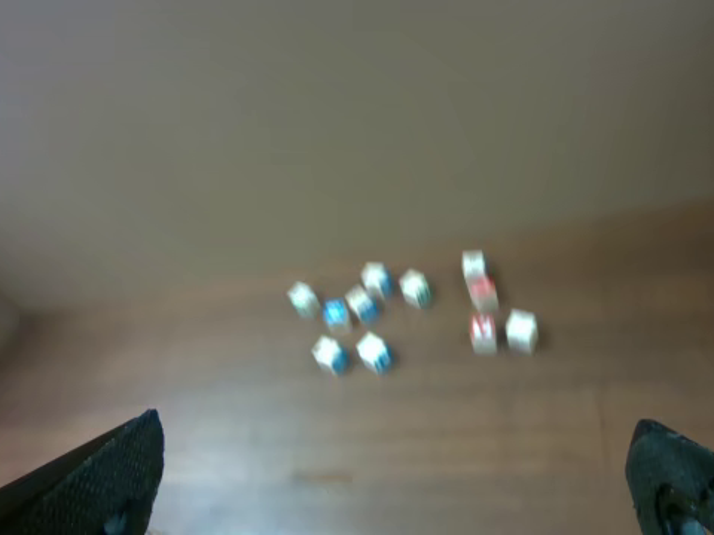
Input: Where along the depth axis is the point at (411, 269), counting from the camera?
Output: Roughly 30.6 inches.
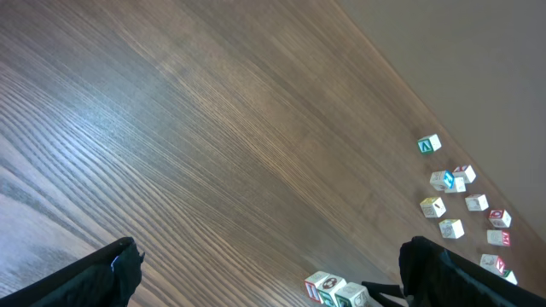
Input: Where along the depth axis is the point at (226, 177), counting from the camera?
Output: Roughly 15.2 inches.
